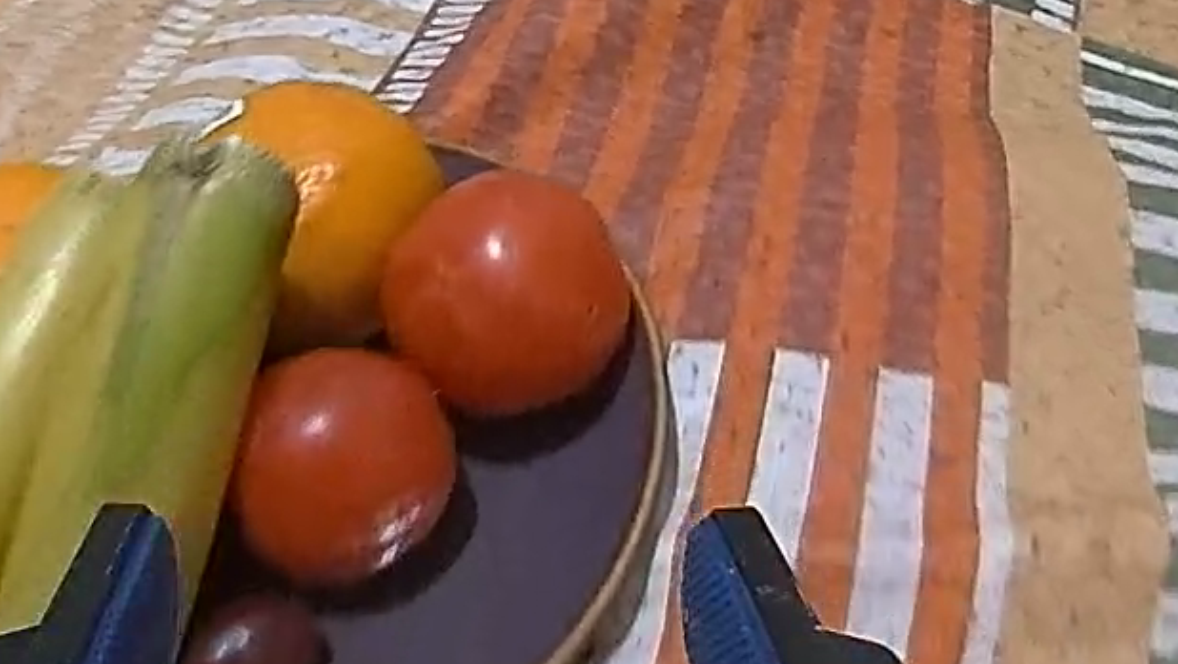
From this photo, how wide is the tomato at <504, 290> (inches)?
The tomato at <504, 290> measures 1.8 in across.
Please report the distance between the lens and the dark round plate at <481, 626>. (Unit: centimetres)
The dark round plate at <481, 626> is at a depth of 21.1 cm.
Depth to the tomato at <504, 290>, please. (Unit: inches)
The distance between the lens and the tomato at <504, 290> is 8.9 in.
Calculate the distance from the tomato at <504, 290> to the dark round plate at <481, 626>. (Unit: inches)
In the real scene, the tomato at <504, 290> and the dark round plate at <481, 626> are separated by 2.5 in, point to point.
